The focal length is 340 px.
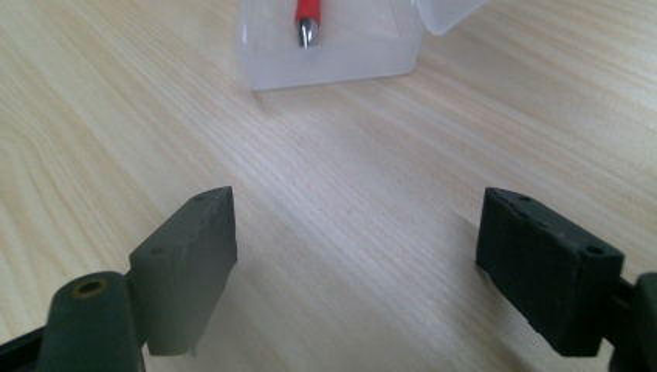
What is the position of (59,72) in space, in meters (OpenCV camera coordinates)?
(-0.126, -0.054, 0.157)

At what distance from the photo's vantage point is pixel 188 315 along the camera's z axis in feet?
0.222

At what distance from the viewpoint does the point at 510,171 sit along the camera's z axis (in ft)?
0.389

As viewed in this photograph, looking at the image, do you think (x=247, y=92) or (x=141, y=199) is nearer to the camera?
(x=141, y=199)

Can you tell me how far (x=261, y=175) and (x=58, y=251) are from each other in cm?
7.4

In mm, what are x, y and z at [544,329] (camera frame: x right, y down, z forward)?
(46, 30, 70)

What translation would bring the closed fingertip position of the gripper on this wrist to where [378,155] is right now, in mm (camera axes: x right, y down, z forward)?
(10, -20, 12)

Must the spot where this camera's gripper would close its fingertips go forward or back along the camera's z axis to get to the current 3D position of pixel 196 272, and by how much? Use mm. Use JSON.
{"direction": "back", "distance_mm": 41}

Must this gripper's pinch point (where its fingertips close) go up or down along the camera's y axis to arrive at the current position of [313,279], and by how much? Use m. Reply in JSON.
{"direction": "down", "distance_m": 0.021}

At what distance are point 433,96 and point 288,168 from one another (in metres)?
0.065

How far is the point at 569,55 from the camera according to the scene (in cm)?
14.2

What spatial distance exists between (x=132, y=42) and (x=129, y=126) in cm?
5.4

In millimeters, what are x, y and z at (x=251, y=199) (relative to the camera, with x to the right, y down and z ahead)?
(-27, 4, 119)

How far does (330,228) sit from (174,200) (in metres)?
0.058

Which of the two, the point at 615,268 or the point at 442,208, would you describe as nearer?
the point at 615,268

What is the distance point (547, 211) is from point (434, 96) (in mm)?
74

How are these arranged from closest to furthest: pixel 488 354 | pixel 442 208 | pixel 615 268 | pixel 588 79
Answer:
1. pixel 615 268
2. pixel 488 354
3. pixel 442 208
4. pixel 588 79

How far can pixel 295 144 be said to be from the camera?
0.423 ft

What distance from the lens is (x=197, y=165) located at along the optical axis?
0.418ft

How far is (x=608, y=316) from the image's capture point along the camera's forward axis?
0.063 m

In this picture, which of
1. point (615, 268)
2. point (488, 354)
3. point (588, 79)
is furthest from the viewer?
point (588, 79)

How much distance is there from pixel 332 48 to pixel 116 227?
0.334 feet

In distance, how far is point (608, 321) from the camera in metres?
0.063

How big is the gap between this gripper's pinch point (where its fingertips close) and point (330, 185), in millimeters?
14

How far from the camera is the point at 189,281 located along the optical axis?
2.69 inches

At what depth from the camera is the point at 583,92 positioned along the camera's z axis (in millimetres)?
133

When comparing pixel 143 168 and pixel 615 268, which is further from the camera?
pixel 143 168
